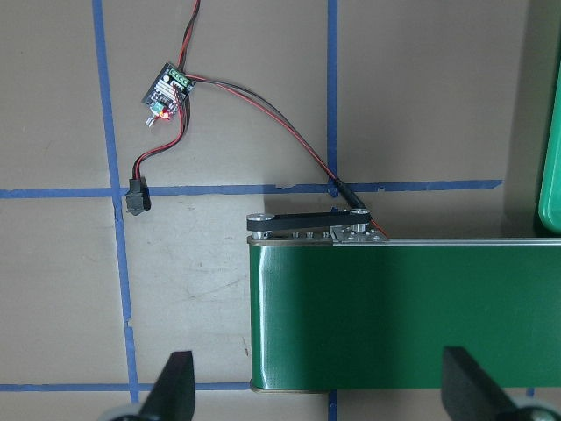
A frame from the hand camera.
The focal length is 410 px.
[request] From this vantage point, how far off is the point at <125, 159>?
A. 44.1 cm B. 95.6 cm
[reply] A. 44.1 cm
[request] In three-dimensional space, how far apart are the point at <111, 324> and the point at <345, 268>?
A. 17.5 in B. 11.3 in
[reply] B. 11.3 in
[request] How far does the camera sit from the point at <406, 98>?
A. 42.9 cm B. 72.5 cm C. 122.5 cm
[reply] A. 42.9 cm
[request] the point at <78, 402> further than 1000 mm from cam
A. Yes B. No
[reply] B. No
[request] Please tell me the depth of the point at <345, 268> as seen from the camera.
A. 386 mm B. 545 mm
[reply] A. 386 mm
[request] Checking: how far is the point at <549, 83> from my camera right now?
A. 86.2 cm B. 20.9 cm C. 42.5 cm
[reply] C. 42.5 cm
